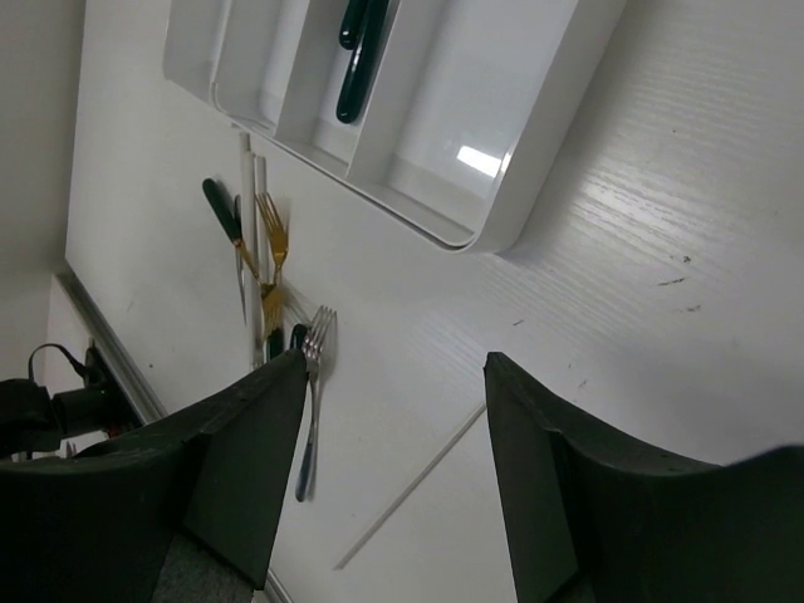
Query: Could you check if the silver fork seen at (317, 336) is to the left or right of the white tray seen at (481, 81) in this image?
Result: left
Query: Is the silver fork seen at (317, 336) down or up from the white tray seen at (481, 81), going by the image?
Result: down
